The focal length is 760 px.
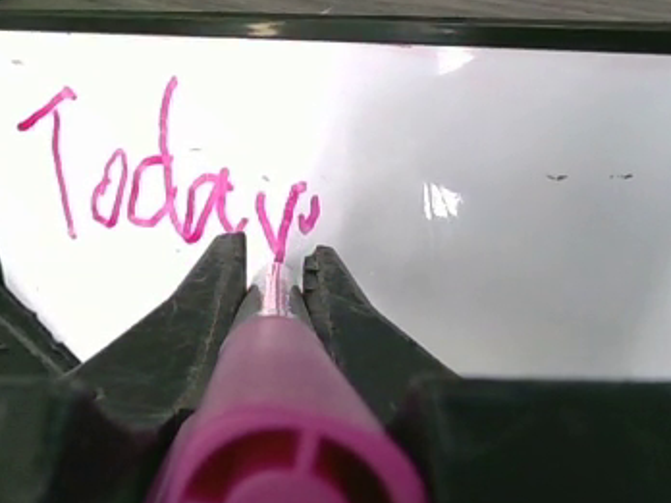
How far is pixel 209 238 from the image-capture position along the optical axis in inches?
8.09

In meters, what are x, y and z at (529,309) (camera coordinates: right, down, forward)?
(0.043, 0.013, 0.176)

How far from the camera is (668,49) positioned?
0.469 ft

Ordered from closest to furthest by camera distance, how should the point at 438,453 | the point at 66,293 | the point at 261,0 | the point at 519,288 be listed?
the point at 438,453 → the point at 519,288 → the point at 66,293 → the point at 261,0

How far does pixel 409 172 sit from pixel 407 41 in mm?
30

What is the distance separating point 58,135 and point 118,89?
2.9 cm

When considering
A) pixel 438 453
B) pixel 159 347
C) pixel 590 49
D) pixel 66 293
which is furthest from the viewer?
pixel 66 293

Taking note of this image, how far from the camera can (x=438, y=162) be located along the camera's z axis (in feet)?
0.558

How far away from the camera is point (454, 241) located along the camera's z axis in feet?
0.580

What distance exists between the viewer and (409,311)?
18.9cm

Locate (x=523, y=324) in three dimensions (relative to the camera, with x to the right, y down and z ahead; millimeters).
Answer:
(43, 16, 178)

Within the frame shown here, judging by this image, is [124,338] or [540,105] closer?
[124,338]

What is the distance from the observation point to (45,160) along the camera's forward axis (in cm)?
21.9

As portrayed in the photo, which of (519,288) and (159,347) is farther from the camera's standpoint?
(519,288)

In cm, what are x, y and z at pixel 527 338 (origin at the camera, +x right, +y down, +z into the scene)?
(4.4, 1.9, 17.9)

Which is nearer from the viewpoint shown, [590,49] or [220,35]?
[590,49]

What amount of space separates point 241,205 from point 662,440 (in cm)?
16.8

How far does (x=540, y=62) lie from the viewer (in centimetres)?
15.2

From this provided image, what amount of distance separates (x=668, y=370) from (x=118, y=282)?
0.149m

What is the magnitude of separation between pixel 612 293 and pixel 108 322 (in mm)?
147

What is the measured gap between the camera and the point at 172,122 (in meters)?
0.195

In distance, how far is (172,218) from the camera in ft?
0.683

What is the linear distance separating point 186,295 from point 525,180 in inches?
3.31
